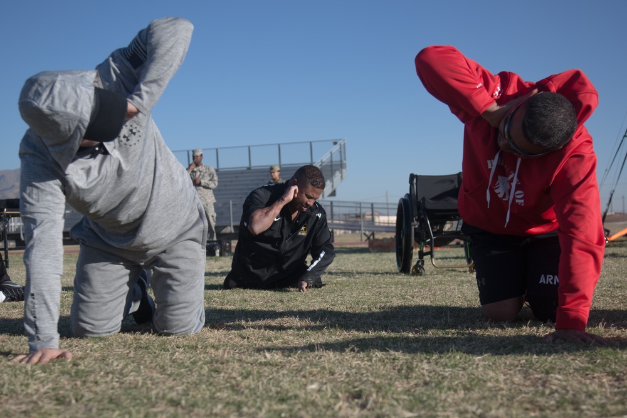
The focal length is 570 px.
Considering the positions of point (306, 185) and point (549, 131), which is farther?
point (306, 185)

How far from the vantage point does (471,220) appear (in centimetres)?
359

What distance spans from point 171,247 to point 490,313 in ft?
6.31

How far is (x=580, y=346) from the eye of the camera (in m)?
2.57

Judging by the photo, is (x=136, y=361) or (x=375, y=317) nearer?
(x=136, y=361)

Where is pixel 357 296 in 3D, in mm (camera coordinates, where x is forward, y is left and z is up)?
(4777, -367, -734)

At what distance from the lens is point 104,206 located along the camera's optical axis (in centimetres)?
268

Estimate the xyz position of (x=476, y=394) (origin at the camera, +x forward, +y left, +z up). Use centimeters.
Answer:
(191, -55, -63)

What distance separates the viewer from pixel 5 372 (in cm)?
222

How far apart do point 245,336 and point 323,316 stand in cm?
81

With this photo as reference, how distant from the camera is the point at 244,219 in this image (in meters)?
5.18

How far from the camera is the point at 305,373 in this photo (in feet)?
7.23

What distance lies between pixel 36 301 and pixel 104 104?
2.80 feet

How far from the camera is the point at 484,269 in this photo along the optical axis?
3.55 meters

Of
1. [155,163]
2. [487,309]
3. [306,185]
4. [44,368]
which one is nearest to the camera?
[44,368]

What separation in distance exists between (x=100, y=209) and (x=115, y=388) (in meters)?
0.96

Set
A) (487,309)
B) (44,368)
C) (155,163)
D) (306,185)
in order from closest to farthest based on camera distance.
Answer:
(44,368)
(155,163)
(487,309)
(306,185)

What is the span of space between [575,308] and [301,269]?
3.11 m

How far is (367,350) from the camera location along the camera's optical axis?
8.62ft

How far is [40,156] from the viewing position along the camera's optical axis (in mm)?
2350

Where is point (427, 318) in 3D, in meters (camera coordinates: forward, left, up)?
(3.56, -0.72, -0.69)

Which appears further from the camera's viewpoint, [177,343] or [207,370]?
[177,343]

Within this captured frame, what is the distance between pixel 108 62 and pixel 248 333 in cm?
157
